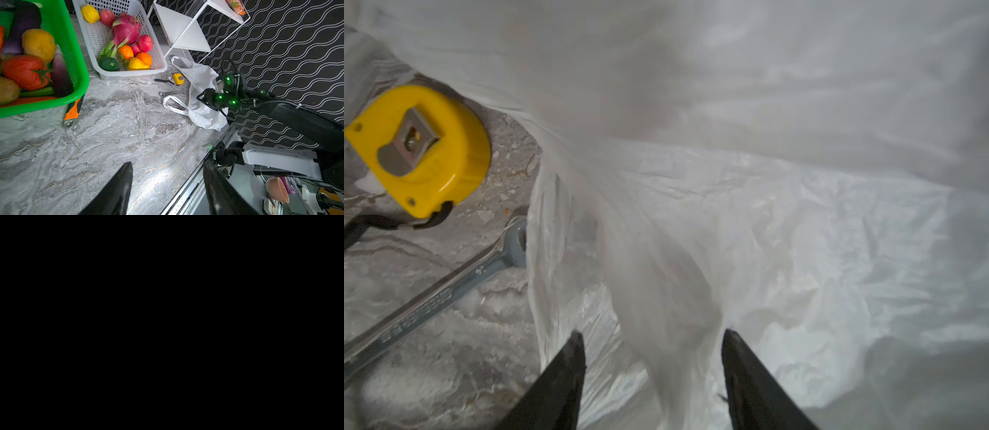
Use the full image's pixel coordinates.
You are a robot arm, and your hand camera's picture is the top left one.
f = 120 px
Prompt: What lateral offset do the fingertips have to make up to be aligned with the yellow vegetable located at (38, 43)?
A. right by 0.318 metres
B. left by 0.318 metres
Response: B. left by 0.318 metres

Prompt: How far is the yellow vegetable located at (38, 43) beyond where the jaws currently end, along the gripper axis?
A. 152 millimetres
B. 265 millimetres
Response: B. 265 millimetres

